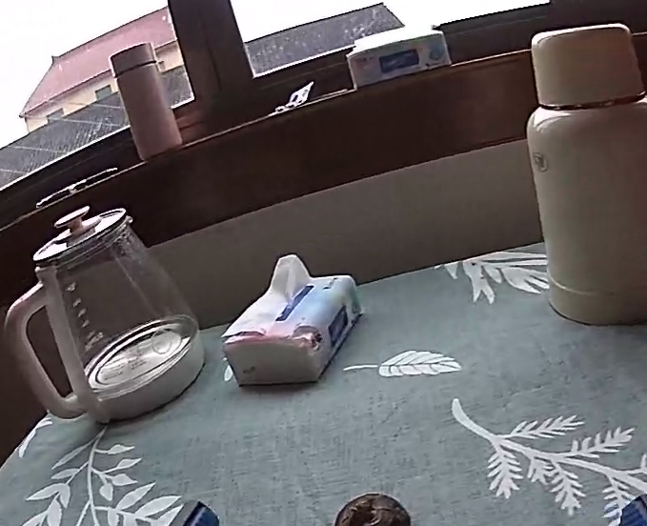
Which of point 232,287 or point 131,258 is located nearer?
point 131,258

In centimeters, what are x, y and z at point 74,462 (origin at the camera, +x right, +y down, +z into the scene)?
(-24.5, 17.9, 50.4)

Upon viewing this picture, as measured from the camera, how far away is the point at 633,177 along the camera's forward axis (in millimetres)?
411

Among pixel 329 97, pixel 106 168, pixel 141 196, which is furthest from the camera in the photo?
pixel 106 168

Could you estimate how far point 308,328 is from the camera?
52.2 cm

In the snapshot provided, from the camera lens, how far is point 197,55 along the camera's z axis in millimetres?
882

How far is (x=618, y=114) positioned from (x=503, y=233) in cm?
37.0

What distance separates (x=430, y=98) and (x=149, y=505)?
57.1 cm

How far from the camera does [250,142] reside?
2.527 ft

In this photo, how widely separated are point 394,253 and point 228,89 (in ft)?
1.241

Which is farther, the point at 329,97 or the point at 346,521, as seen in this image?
the point at 329,97

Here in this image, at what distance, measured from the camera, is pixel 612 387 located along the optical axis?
14.44 inches

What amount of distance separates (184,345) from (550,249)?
1.248ft

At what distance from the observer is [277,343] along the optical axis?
0.516 meters

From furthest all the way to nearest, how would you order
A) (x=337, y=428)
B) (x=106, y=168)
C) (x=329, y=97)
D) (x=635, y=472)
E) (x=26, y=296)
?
(x=106, y=168)
(x=329, y=97)
(x=26, y=296)
(x=337, y=428)
(x=635, y=472)

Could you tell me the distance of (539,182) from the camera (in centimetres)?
47.0

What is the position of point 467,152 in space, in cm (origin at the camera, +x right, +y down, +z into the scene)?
(18.3, -14.6, 74.1)

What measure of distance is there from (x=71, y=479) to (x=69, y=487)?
0.039ft

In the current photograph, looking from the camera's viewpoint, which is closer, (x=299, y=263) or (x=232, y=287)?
(x=299, y=263)

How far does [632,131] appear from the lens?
1.319 feet

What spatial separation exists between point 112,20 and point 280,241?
50.2cm

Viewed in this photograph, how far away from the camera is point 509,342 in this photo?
46.5 cm

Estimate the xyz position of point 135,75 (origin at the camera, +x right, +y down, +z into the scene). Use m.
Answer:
(-0.267, -0.265, 0.767)
